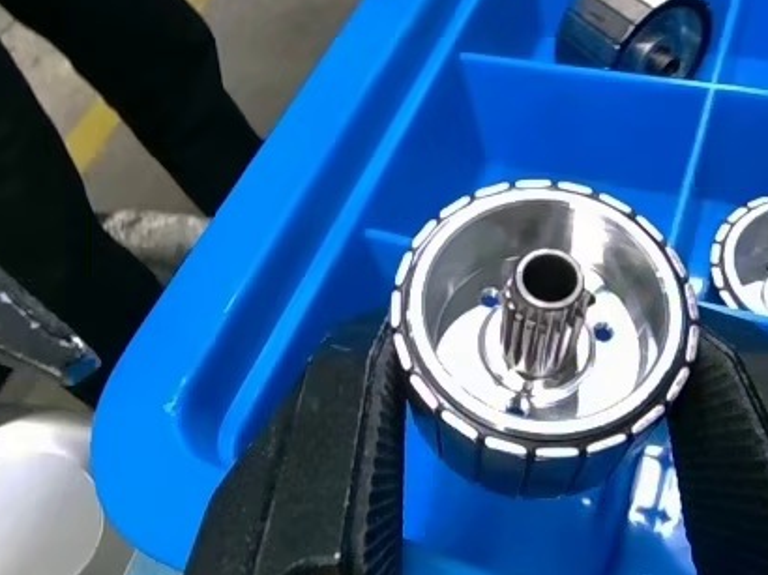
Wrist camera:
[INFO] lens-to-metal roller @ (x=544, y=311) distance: 0.08m
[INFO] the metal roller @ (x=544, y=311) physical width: 0.04m
